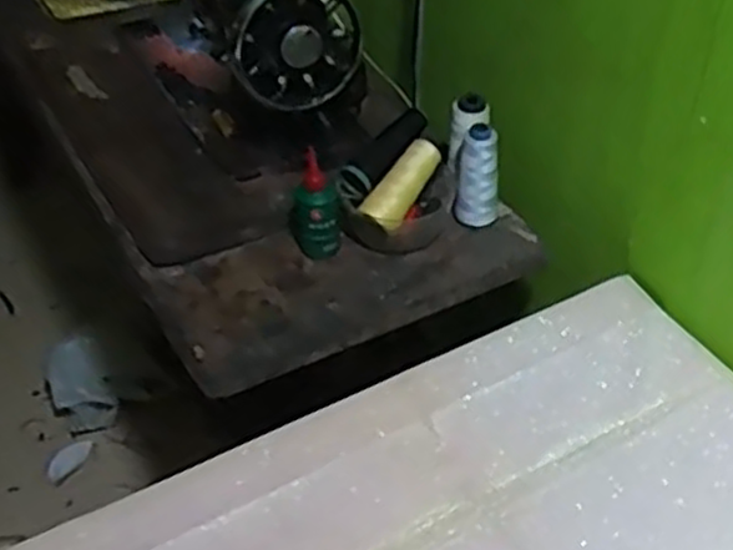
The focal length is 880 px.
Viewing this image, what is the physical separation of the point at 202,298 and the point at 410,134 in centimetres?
27.0

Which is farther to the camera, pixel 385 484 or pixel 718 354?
pixel 718 354

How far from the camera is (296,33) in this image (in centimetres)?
90.6

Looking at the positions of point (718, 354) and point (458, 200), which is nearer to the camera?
point (718, 354)

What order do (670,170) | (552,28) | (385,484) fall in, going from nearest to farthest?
1. (385,484)
2. (670,170)
3. (552,28)

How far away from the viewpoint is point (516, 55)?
3.162 feet

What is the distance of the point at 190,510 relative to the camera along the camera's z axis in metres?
0.711

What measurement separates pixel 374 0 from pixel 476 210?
1.541 feet

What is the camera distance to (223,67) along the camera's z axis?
1116mm

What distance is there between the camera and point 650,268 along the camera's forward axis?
0.865m

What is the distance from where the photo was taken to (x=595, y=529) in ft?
2.205

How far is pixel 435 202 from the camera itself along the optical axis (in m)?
0.965

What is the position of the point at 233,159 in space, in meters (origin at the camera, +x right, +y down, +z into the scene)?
(-0.138, -0.126, 1.038)

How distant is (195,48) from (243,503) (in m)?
0.686

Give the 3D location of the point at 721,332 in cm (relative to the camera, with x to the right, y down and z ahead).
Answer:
(34.4, 5.4, 80.4)

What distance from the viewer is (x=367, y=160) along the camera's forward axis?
0.925 m

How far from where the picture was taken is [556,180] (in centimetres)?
98.7

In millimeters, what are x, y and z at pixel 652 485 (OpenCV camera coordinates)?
(241, 177, 700)

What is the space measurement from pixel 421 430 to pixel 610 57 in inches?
15.72

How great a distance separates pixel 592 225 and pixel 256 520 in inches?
18.77

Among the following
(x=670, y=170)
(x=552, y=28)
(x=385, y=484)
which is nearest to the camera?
(x=385, y=484)

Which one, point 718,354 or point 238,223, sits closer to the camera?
point 718,354

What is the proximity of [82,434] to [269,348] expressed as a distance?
37.79 inches
